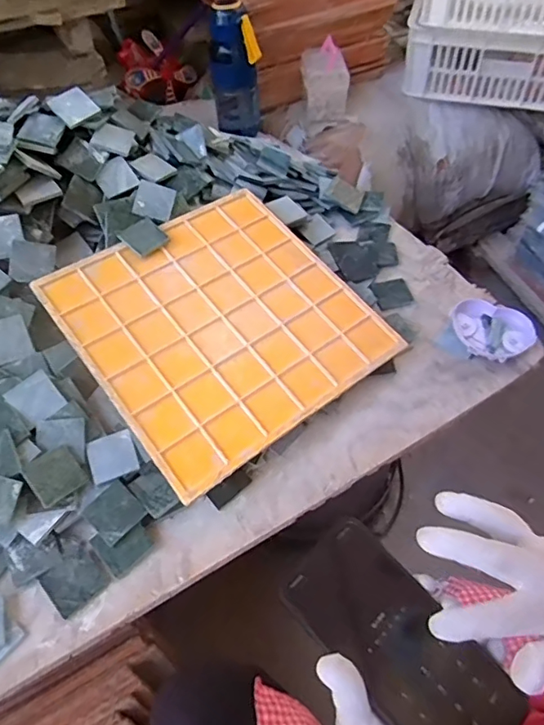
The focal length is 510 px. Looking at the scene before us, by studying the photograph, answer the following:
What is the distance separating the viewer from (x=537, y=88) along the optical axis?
1096 mm

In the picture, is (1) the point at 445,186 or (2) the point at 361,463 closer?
(2) the point at 361,463

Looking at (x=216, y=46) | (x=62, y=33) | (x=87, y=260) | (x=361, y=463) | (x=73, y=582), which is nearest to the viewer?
(x=73, y=582)

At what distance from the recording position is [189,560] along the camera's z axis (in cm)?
51.8

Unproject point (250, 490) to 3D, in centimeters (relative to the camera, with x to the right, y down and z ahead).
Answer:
(-2.3, 13.8, 55.1)

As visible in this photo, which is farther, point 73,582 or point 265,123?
point 265,123

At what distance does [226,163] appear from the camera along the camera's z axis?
75.1cm

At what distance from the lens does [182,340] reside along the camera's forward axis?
590 mm

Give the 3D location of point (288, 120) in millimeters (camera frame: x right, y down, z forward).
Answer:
(35, -500, 1059)

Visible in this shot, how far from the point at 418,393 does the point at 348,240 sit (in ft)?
0.920

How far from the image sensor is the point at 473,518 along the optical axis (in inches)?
13.24

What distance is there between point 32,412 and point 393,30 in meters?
1.531

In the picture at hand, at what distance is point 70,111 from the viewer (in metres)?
0.642

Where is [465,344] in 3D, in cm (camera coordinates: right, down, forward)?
(23.8, -2.2, 63.2)

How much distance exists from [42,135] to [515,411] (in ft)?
3.250

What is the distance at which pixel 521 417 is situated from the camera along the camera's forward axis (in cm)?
107.5

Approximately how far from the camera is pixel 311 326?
0.613 meters

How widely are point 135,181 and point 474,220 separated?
0.888 metres

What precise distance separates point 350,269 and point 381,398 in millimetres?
202

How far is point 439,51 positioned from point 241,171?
611 mm

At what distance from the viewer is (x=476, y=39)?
102.0 cm

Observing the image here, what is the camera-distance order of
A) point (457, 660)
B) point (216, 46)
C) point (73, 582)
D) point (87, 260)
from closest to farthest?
1. point (457, 660)
2. point (73, 582)
3. point (87, 260)
4. point (216, 46)

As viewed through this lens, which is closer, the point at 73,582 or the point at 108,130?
the point at 73,582
